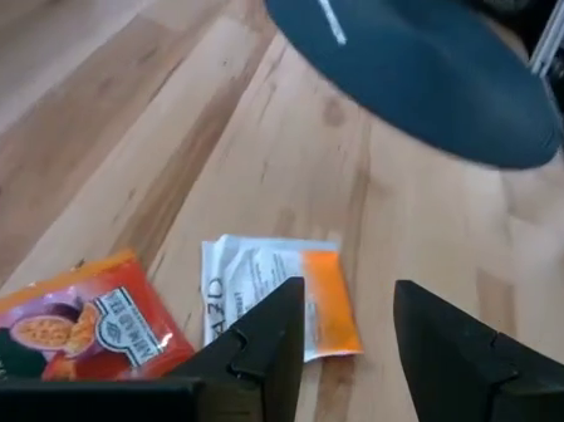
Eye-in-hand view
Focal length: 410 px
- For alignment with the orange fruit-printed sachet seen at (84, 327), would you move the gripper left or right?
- left
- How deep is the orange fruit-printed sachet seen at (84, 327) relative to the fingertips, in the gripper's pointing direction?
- about 1.5in
